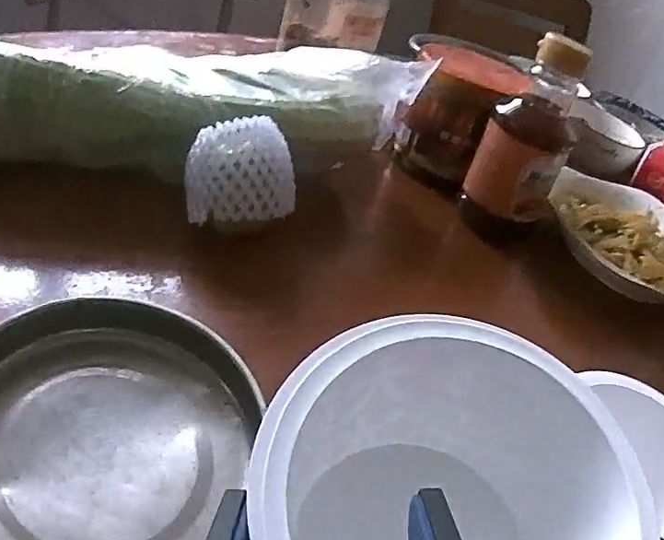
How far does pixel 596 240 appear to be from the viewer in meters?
0.413

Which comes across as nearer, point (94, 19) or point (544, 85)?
point (544, 85)

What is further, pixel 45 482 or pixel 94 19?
pixel 94 19

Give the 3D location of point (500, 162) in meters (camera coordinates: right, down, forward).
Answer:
(0.113, -0.075, 0.370)

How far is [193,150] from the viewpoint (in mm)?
302

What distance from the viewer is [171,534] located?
0.185 m

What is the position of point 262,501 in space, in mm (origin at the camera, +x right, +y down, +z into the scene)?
(-14, 46, 106)

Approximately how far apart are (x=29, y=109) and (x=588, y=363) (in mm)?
378

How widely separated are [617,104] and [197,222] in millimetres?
612

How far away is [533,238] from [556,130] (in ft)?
0.321

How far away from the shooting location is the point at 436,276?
35.0 cm

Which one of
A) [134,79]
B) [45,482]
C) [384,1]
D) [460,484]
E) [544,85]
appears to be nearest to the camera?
[460,484]

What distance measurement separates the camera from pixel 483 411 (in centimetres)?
16.2

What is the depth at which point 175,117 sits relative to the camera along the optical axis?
1.034 ft

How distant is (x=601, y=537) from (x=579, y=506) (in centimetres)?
1.2

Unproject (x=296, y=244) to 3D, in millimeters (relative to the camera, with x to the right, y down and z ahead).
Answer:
(-22, -15, 342)

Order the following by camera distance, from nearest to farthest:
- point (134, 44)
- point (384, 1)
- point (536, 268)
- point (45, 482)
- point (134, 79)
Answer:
point (45, 482) → point (134, 79) → point (536, 268) → point (384, 1) → point (134, 44)

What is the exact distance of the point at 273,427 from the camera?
119 millimetres

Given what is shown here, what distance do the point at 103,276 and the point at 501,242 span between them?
27.3cm

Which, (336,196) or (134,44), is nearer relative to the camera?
(336,196)

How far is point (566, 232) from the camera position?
0.394 m

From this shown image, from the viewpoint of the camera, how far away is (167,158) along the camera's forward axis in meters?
0.336

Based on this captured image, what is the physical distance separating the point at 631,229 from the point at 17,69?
1.505ft
